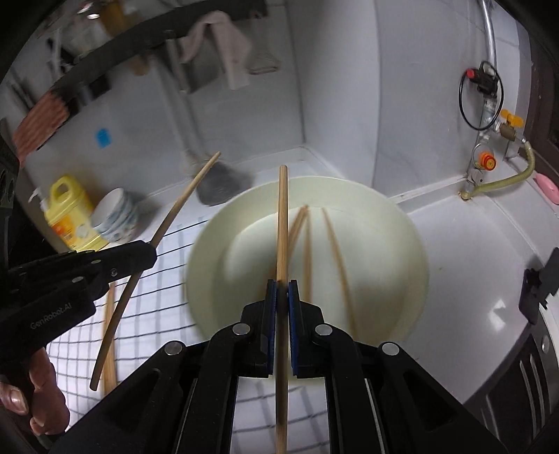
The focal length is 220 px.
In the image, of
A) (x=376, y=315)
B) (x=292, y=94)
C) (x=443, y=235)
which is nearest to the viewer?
(x=376, y=315)

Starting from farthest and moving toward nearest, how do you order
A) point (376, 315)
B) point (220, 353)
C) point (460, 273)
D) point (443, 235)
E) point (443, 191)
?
point (443, 191) → point (443, 235) → point (460, 273) → point (376, 315) → point (220, 353)

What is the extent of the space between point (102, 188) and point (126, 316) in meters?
0.331

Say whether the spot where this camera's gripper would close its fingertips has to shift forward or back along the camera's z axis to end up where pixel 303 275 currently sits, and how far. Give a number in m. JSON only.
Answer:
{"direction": "forward", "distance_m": 0.147}

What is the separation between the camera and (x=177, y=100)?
13.07 inches

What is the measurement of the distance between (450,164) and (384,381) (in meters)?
0.452

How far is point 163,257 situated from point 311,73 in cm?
44.9

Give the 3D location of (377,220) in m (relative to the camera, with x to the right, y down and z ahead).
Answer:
(0.145, -0.026, 0.297)

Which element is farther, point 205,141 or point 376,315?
point 205,141

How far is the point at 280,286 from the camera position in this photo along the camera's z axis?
120mm

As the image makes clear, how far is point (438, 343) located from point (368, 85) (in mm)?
342

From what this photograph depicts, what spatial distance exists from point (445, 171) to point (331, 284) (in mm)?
342

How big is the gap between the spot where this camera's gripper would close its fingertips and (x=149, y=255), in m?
0.097

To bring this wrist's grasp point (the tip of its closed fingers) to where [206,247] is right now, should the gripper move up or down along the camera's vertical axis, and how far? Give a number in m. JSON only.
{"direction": "up", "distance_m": 0.023}

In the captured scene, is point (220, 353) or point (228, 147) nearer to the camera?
point (220, 353)

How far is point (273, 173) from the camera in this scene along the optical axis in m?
0.492

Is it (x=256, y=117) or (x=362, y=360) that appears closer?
(x=362, y=360)

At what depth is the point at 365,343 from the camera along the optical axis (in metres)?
0.203

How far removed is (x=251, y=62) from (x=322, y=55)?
0.414ft

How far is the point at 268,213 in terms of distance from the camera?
0.355 meters

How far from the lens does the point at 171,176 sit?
45.0 cm

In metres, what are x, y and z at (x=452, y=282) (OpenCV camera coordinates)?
(0.263, 0.068, 0.247)

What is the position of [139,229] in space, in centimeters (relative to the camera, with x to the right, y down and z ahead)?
(-33.9, -2.1, 43.8)

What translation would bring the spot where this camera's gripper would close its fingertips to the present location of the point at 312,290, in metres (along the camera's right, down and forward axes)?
(0.038, 0.028, 0.131)

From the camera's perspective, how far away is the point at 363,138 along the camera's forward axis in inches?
10.58

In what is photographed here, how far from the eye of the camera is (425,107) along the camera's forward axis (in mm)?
214

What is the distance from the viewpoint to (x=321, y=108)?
0.349m
